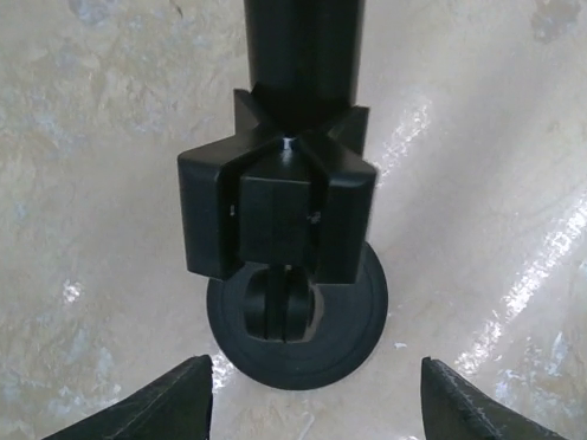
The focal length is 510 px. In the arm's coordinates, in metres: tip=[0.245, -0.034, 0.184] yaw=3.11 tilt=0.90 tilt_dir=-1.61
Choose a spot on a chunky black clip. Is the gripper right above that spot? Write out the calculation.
Chunky black clip: at (277, 213)
Spot straight below the gripper: (323, 342)
Gap right in the image ≈ -0.006 m
Gap up in the image ≈ 0.037 m
Image right, in the arm's axes = (cos(yaw), sin(yaw)) = (cos(3.11), sin(3.11)) = (-1.000, 0.032)
Image up, in the arm's axes = (-sin(yaw), cos(yaw)) = (-0.032, -1.000)
Move = gap right × image right + gap up × image up = -0.006 × (-1.000, 0.032) + 0.037 × (-0.032, -1.000) = (0.005, -0.037) m
New position = tip + move = (0.245, -0.034) + (0.005, -0.037) = (0.250, -0.071) m
Distance to move = √(0.005² + (-0.037)²) = 0.037 m
Lined up (within 0.02 m)? 0.037 ≥ 0.02, so no
